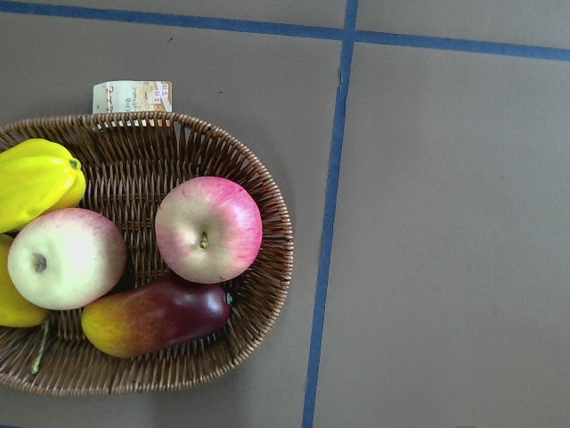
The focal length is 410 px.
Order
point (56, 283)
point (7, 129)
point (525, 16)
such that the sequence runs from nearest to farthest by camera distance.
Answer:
point (56, 283), point (7, 129), point (525, 16)

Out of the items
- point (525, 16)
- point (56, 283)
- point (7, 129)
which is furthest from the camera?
point (525, 16)

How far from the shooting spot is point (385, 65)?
1.202ft

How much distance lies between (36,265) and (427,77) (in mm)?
354

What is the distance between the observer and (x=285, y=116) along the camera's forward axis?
0.371 meters

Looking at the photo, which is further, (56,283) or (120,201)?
(120,201)

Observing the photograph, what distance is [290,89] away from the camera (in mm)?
370

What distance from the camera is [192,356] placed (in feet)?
1.167

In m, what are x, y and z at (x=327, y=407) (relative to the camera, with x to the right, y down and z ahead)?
(0.038, 0.182, 0.383)

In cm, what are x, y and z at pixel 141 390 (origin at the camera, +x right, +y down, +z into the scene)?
(-11.9, 14.6, 33.8)

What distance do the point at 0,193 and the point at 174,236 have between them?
139 millimetres

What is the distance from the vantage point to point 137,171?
1.215ft

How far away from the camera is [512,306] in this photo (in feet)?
1.228

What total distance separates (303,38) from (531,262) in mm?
288

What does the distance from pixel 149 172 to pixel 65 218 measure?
8.3 cm

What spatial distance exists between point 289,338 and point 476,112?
0.869ft

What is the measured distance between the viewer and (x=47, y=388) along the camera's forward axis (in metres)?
0.342

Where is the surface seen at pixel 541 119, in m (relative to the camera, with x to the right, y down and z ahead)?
(0.227, -0.082, 0.365)

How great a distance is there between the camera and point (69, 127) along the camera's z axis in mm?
334

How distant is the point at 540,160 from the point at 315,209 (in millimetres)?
205

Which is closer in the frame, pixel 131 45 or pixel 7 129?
pixel 7 129

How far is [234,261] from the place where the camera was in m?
0.301
